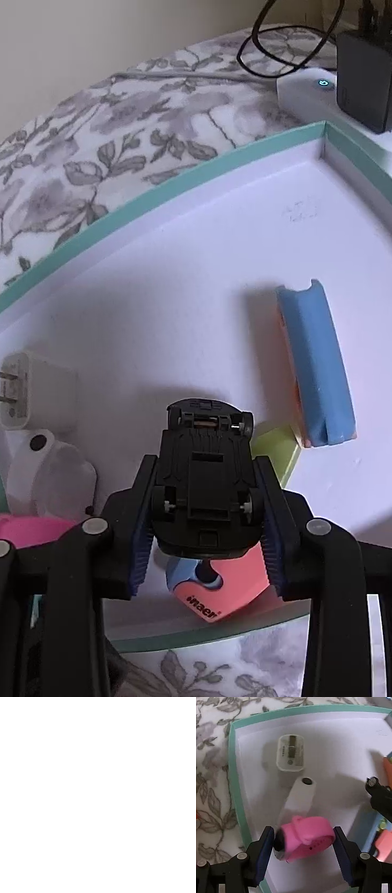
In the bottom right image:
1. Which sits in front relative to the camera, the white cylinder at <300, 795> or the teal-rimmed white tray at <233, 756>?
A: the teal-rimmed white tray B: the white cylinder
B
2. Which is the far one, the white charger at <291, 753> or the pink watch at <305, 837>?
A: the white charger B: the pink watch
A
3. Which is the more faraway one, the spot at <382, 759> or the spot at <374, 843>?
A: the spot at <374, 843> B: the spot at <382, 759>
B
